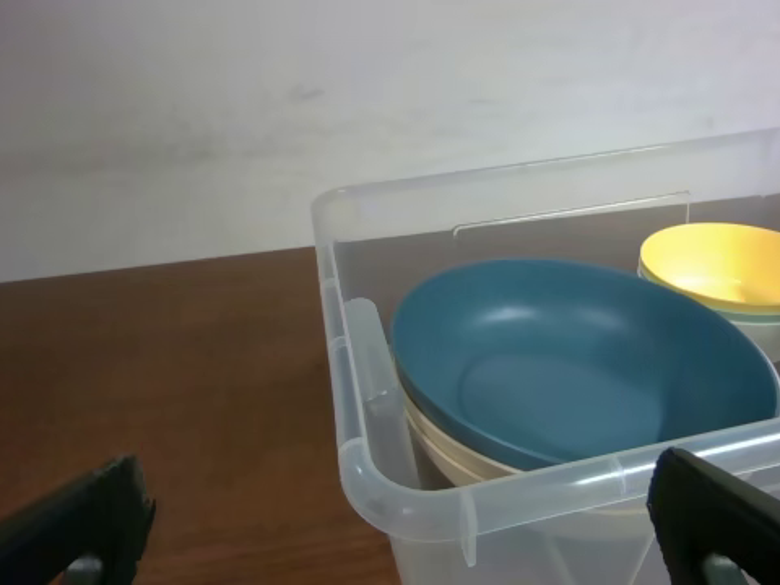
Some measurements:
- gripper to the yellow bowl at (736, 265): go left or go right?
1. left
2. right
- 2
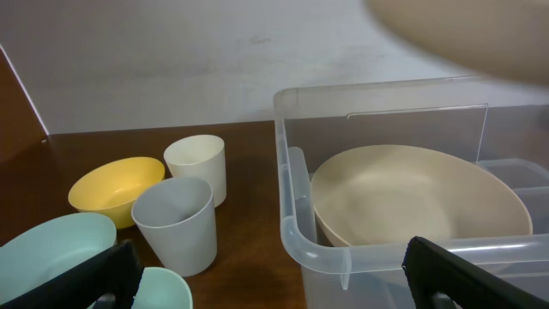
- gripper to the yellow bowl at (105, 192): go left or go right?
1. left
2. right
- 1
